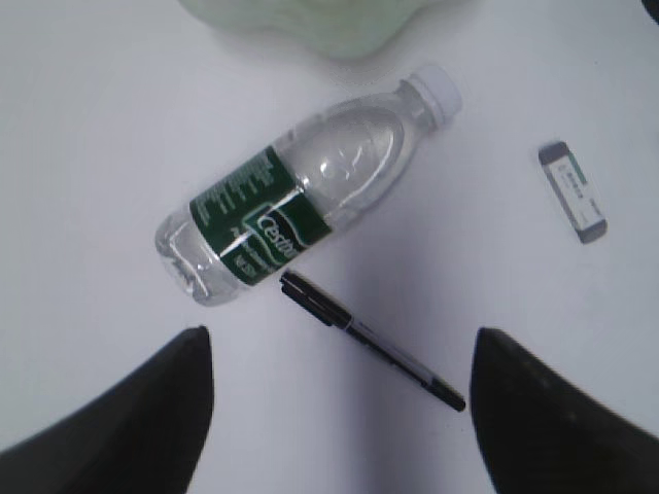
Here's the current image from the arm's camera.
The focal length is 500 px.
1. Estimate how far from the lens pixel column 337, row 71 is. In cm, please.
29.4 centimetres.
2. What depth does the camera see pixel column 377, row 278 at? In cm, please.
31.1 centimetres.
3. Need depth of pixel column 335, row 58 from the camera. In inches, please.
11.5 inches.
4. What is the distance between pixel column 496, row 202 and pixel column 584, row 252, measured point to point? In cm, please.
6.3 centimetres.
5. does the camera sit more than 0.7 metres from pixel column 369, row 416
No.
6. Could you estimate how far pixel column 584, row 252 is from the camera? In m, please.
0.311 metres.
